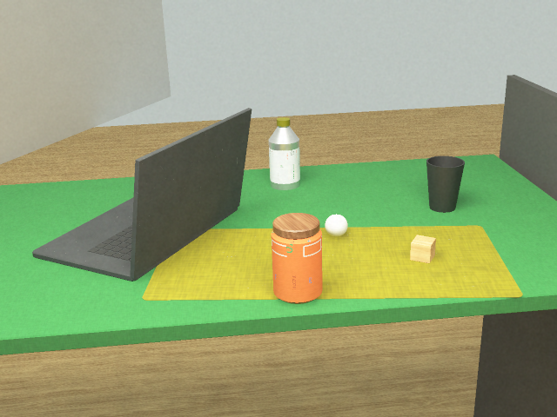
Looking at the bottle @ (284, 157) and the ball @ (336, 225), the camera sits closer to the ball.
Between the jar @ (297, 258) and the spot at (338, 241), the nearer to the camera turns out to be the jar @ (297, 258).
The actual distance between the jar @ (297, 258) and the bottle @ (284, 157) is close to 0.51 m.
Of the cube @ (423, 248) and the spot at (396, 330), the one in front from the camera's view is the cube @ (423, 248).
Looking through the camera, the spot at (286, 301) is about 1.02 m away.
From the viewpoint of this photo, the spot at (459, 182) is 1.32 m away.
Of the spot at (446, 158) and the spot at (365, 116), the more distant from the viewpoint is the spot at (365, 116).
The range from the camera to the spot at (309, 334) is 2.55 m.
